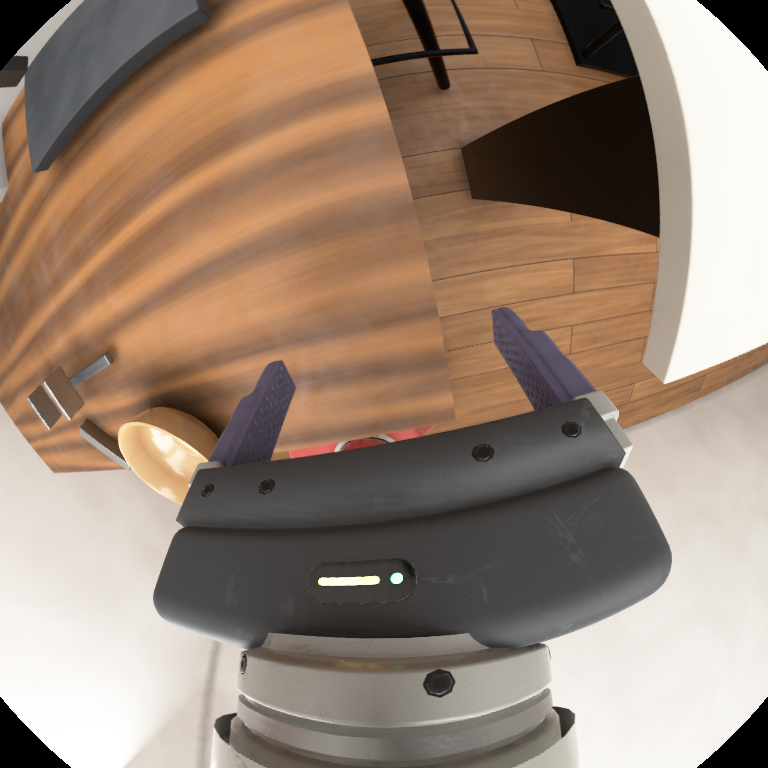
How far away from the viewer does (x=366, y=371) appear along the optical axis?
8.35 inches

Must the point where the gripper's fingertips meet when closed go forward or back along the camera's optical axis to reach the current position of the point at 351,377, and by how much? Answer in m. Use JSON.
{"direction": "forward", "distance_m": 0.063}

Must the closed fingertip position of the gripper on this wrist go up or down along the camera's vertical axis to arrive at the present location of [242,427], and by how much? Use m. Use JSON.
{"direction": "down", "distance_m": 0.035}

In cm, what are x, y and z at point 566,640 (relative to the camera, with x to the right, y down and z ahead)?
(66.7, 93.7, 65.3)

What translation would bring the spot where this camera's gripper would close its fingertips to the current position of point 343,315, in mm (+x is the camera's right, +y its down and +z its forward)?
(-27, -26, 35)

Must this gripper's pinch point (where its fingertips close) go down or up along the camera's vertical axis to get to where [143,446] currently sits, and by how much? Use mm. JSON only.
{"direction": "down", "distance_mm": 81}

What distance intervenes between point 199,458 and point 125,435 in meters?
0.085

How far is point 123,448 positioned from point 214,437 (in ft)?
0.344

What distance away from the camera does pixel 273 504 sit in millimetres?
61

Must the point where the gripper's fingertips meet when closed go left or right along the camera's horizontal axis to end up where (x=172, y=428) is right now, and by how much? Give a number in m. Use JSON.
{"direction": "left", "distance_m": 0.165}

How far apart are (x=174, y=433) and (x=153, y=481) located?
11.5cm

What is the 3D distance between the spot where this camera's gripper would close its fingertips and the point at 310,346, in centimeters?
7.1

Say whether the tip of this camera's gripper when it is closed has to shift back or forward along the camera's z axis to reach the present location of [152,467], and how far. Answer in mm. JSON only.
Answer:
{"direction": "forward", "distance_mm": 87}

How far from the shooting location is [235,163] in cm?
12.6

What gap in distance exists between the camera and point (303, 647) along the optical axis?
1.21 inches

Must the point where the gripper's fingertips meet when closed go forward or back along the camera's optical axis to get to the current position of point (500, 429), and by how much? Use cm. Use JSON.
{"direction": "back", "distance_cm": 9.0}

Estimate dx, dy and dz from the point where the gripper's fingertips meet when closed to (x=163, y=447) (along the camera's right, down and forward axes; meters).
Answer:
(-0.232, 0.084, 0.097)

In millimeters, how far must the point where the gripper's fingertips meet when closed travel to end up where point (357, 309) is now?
48

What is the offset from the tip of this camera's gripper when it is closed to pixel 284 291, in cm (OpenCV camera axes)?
(-6.5, -4.1, 2.4)

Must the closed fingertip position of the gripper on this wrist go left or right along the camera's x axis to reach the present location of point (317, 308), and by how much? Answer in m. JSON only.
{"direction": "left", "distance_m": 0.044}
